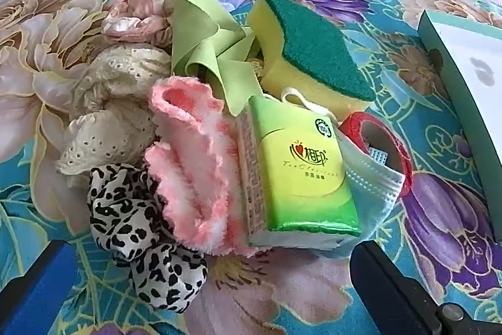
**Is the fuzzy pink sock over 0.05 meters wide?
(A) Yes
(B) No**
(B)

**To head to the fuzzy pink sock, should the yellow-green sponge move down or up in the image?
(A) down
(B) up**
(A)

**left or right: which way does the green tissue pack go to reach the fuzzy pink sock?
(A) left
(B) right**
(A)

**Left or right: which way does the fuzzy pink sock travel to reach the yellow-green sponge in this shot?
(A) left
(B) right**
(B)

